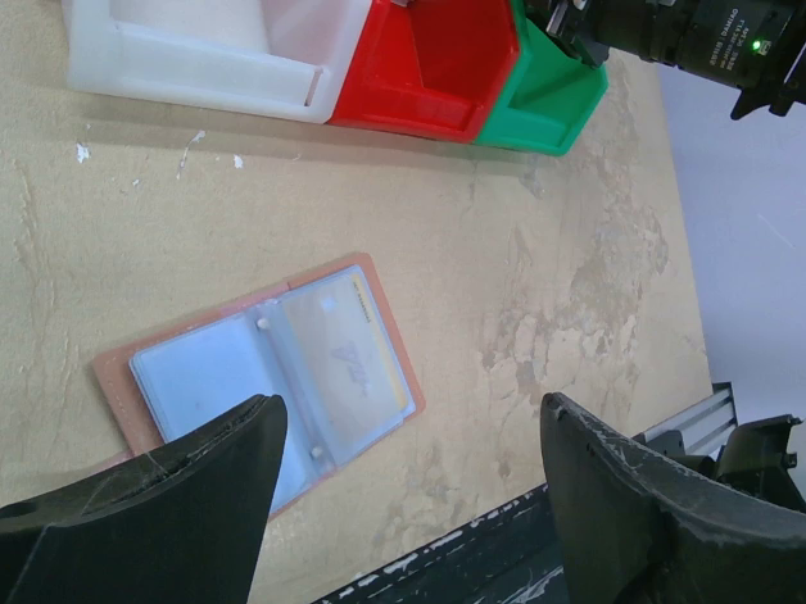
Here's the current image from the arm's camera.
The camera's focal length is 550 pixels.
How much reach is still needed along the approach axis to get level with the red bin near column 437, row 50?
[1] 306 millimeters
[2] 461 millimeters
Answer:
[1] 306 millimeters
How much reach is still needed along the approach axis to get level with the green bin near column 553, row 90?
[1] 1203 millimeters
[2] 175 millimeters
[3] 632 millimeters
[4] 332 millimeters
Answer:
[4] 332 millimeters
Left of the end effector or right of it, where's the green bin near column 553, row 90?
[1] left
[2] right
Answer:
[2] right
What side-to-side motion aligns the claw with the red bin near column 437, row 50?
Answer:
right: 7 millimeters
